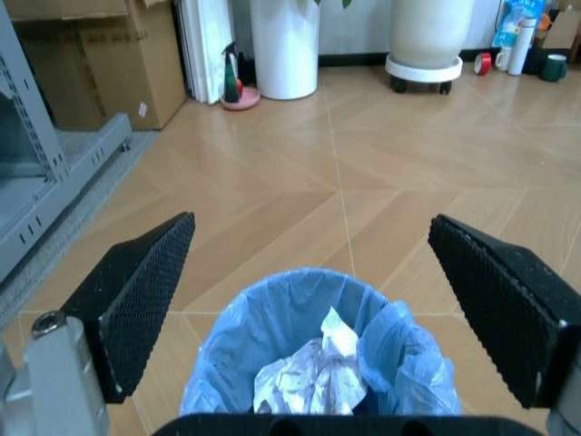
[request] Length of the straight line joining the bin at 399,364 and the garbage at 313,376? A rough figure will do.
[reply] About 12 cm
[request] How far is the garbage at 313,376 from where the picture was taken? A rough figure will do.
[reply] About 39 cm
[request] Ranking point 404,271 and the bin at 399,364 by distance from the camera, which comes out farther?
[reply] Point 404,271
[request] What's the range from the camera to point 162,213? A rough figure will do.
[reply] About 96 cm
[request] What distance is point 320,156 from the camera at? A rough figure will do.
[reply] About 116 cm
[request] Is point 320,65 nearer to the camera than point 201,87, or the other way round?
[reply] Point 201,87
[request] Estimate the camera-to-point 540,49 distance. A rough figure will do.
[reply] About 167 cm
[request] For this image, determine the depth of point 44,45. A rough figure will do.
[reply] About 124 cm
